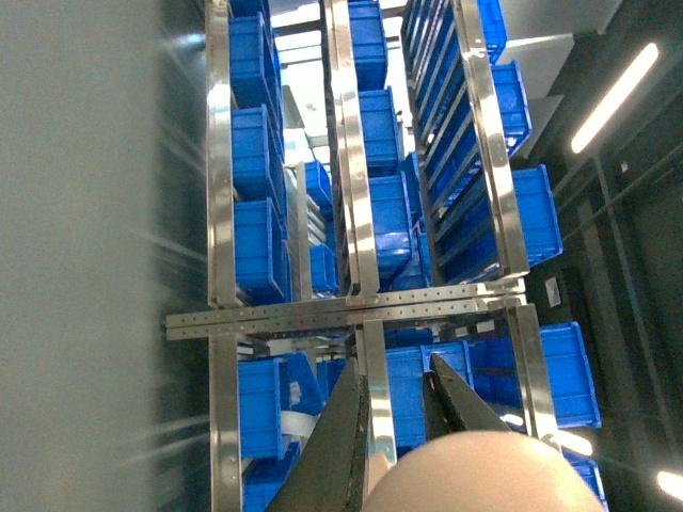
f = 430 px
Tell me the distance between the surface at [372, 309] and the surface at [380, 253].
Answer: ~0.23 metres
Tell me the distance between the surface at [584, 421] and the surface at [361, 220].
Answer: ~1.01 metres
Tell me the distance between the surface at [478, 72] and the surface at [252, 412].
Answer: ~1.57 metres
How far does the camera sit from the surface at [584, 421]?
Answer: 1.33 metres or so.
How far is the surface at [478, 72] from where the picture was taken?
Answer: That's 1.69 metres.
